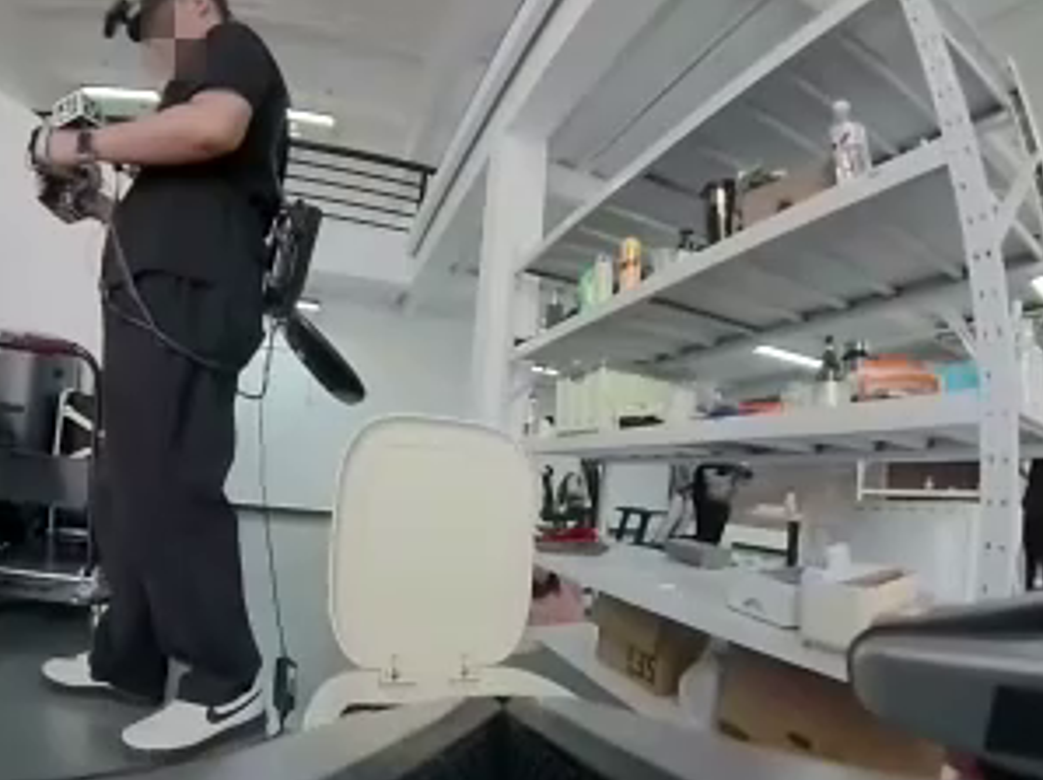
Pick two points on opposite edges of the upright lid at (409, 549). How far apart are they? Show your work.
Real size ≈ 18.4 cm
Edges: (330, 549), (533, 549)
Size in the image = 533 - 330 = 203 px
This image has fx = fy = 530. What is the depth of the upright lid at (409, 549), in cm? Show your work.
Depth = focal length × real size / size in the image = 530 × 18.4 / 203 = 48.0 cm
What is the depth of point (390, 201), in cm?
455.5
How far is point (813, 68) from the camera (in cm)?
93.2
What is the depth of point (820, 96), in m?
1.01
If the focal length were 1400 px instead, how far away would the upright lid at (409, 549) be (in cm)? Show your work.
Depth = focal length × real size / size in the image = 1400 × 18.4 / 203 = 126.9 cm
